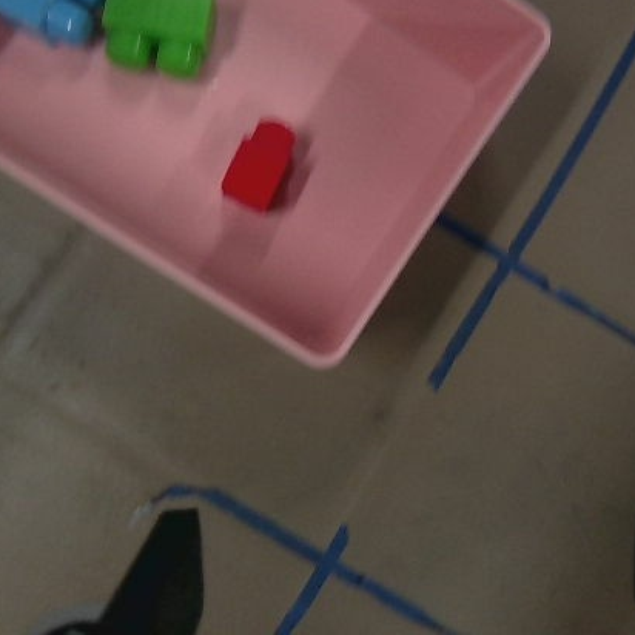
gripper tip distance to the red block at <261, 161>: 32.1 cm
